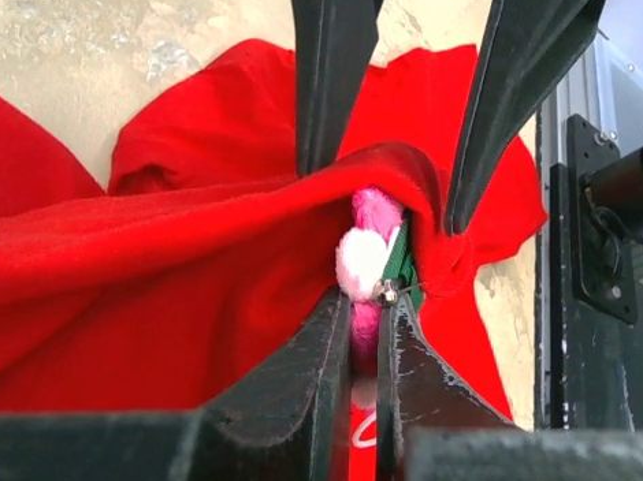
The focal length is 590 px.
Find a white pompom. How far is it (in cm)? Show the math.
Position in the image: (361, 250)
Edge pixels: (348, 294), (370, 230)
Apparent span = sqrt((370 - 348)^2 + (294 - 230)^2) = 68 px
Actual span: about 1.6 cm
Distance from the camera = focal length * actual span / apparent span = 590 * 1.6 / 68 = 13.9 cm
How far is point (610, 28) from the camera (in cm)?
70.2
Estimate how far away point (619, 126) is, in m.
0.630
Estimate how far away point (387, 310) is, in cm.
12.4
